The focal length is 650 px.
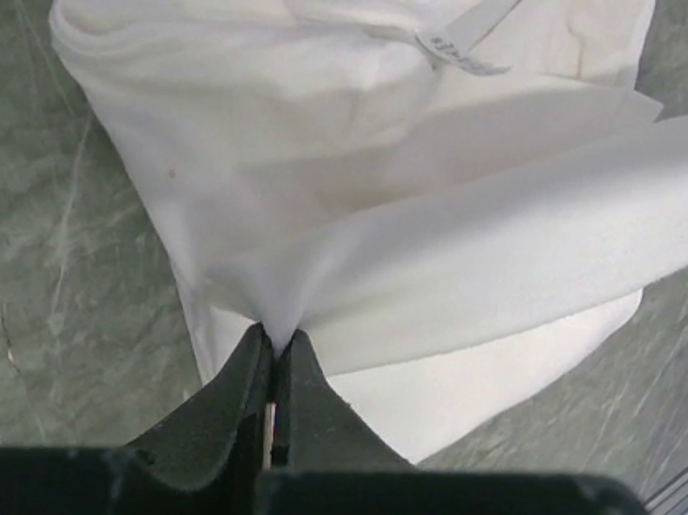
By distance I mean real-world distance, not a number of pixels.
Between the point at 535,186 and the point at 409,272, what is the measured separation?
51 mm

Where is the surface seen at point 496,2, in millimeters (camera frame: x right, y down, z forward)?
(59, -100, 257)

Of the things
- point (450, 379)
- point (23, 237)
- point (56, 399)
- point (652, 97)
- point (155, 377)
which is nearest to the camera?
point (23, 237)

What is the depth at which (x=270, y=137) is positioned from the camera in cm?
20.2

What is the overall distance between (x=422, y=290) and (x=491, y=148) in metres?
0.114

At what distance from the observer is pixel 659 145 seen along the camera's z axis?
0.209m

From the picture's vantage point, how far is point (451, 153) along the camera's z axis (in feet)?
0.814

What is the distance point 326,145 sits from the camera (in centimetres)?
21.6

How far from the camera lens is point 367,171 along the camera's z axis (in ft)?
0.749

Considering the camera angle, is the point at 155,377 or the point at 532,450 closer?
the point at 155,377

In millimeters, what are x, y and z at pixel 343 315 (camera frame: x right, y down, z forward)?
(0, 14, 154)

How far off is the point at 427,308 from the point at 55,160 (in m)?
0.113

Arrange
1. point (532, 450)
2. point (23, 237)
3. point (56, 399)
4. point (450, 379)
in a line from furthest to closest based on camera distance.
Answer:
point (532, 450)
point (450, 379)
point (56, 399)
point (23, 237)

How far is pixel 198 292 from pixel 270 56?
0.077 meters

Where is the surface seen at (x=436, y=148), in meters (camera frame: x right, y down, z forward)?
(0.035, -0.041, 0.245)

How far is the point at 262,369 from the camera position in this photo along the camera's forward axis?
11.4cm

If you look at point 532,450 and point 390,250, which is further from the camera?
point 532,450

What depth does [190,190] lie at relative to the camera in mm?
191

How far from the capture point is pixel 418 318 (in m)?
0.166

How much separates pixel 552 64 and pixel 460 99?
0.057m

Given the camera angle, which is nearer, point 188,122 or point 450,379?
point 188,122

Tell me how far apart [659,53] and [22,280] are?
327 millimetres

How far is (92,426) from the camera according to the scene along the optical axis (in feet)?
0.720
